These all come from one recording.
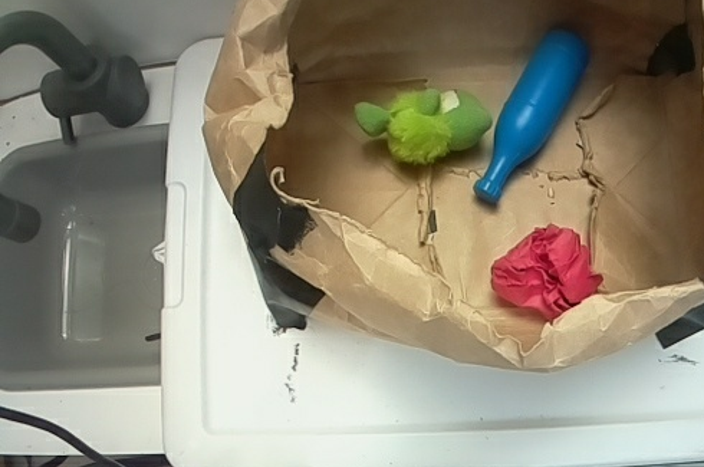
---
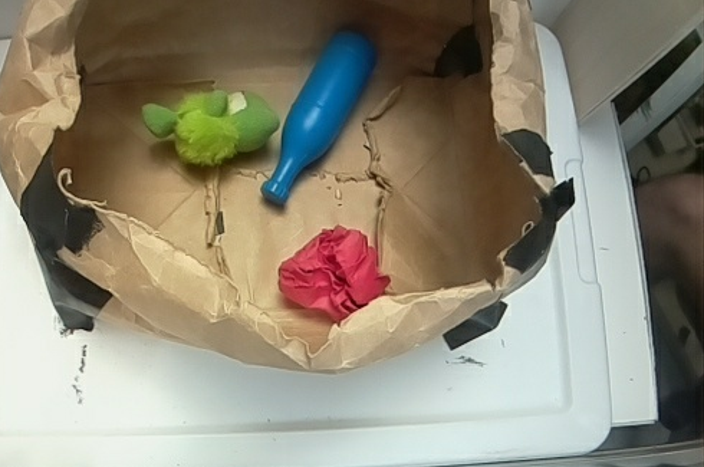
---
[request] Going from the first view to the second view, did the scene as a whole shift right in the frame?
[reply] No.
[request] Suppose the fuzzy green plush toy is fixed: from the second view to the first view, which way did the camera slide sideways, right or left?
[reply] Left.
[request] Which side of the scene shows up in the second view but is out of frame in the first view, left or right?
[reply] Right.
